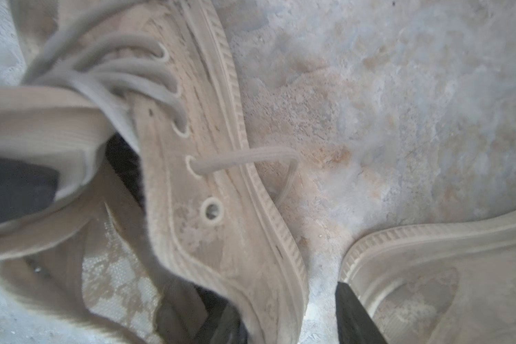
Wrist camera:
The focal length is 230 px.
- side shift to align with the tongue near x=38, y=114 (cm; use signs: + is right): -7.2
